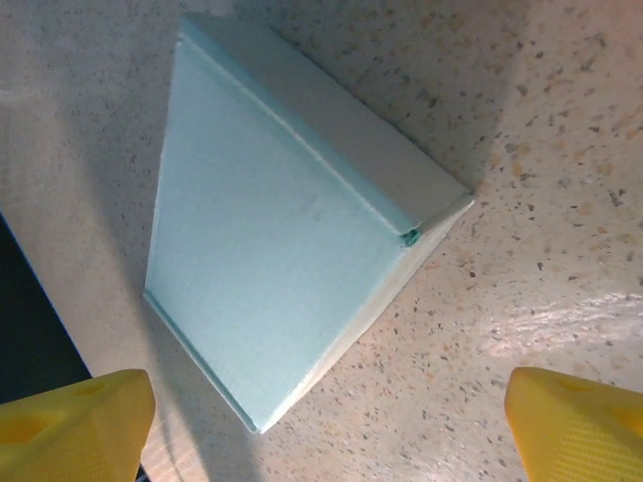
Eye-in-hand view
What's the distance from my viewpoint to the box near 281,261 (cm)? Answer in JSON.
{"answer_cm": 13.3}
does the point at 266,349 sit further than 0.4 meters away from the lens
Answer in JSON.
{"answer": false}
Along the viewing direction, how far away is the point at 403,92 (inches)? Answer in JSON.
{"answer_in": 5.1}
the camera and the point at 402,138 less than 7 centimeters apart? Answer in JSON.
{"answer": false}
